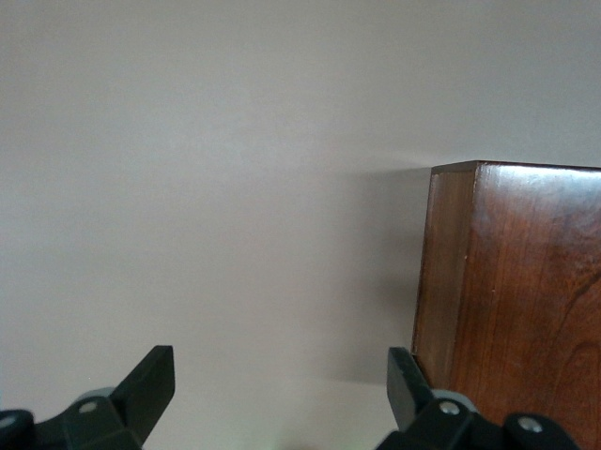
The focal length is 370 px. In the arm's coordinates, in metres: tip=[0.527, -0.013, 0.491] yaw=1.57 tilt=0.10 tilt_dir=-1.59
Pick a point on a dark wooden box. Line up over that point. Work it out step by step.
Dark wooden box: pixel (508, 332)
Spot straight below the gripper: (326, 239)
Offset right in the picture ≈ 0.227 m
Offset up in the picture ≈ -0.091 m
Picture right, in the arm's axes = (cos(yaw), sin(yaw)) = (cos(1.57), sin(1.57)) = (0.001, 1.000)
Picture up, in the arm's axes = (-sin(yaw), cos(yaw)) = (-1.000, 0.001)
Move = offset right · picture right + offset up · picture up = 0.227 · (0.001, 1.000) + (-0.091) · (-1.000, 0.001) = (0.091, 0.227) m
Target = tip + move = (0.527, -0.013) + (0.091, 0.227) = (0.618, 0.214) m
Distance to move = √(0.091² + 0.227²) = 0.245 m
Lined up before moving (within 0.02 m)? 0.245 ≥ 0.02, so no
